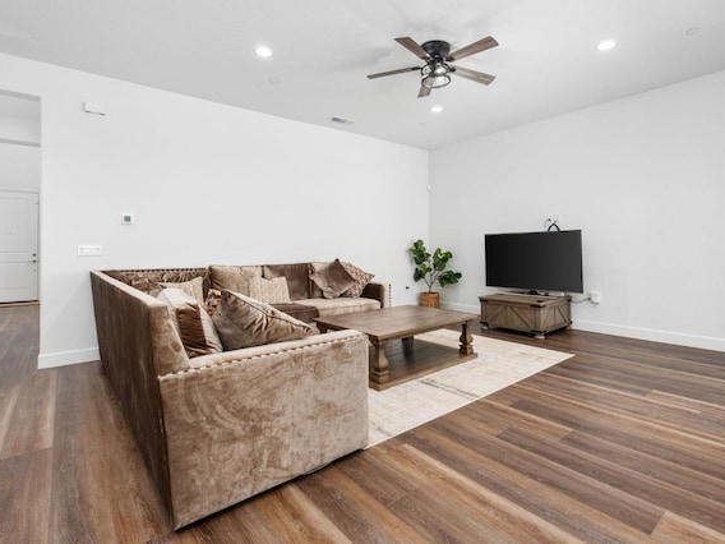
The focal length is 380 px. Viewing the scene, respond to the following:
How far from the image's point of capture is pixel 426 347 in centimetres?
393

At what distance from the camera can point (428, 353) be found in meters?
3.72

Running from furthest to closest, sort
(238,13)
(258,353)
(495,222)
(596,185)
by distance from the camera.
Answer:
(495,222) → (596,185) → (238,13) → (258,353)

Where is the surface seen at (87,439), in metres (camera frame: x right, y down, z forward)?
(-1.56, 0.96, 2.22)

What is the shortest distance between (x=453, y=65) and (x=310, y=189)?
255cm

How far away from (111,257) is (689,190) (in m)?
6.01

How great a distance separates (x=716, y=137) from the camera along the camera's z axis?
369 cm

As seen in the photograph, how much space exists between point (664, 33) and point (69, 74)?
526 cm

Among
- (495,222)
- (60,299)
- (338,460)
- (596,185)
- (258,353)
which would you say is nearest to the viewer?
(258,353)

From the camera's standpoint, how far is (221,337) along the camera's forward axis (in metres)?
1.84

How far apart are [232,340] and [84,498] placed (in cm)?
90

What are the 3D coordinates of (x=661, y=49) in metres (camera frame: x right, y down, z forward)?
(2.62, -1.94, 3.23)

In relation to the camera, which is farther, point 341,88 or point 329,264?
point 329,264

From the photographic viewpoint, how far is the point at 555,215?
4983 millimetres

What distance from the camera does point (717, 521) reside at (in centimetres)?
142

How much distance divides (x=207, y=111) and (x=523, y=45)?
11.1ft

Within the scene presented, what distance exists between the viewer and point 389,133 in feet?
18.8

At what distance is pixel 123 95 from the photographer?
3941 millimetres

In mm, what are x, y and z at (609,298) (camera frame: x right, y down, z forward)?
(3014, 320, 4523)

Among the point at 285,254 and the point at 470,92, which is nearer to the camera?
the point at 470,92

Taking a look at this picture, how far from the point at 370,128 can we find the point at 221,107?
6.61 ft

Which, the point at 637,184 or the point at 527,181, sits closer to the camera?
the point at 637,184

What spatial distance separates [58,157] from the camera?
3.63 meters
